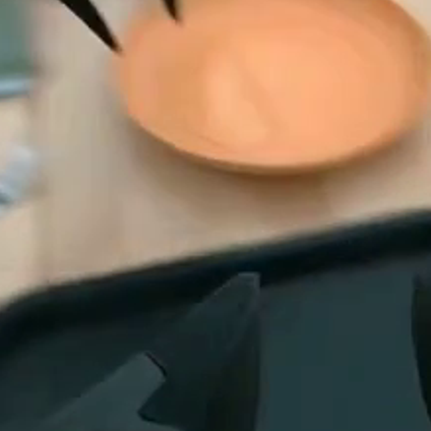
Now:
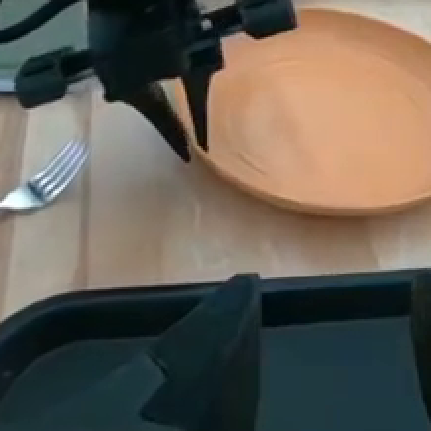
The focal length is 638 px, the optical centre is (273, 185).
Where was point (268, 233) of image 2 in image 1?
[227, 203]
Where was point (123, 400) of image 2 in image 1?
on the gripper
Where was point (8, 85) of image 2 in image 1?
out of view
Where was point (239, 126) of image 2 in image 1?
[189, 100]
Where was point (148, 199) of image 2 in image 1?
[104, 186]
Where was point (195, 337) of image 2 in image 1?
on the gripper
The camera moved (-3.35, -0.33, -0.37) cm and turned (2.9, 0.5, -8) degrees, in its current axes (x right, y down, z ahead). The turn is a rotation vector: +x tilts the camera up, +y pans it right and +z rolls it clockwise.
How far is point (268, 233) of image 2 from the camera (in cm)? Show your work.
Same point in image 1: (227, 203)
Lens distortion: small
Corrected for the turn = (227, 203) rotated by (-2.9, -0.5, 8) degrees = (217, 228)
Disparity in x = 217 - 268 = -51 px
Pixels from centre = 217 - 273 = -56 px
Depth = (focal length * move right - pixels from centre * move ahead) / disparity = (638 * (-3.35) - (-56) * (-0.37)) / (-51) = (-2137.3 - 20.72) / (-51) = -2158.02 / (-51) = 42.3 cm
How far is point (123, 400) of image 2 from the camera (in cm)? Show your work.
Same point in image 1: it moves with the camera, so can't triangulate
Depth ~ 6.2 cm
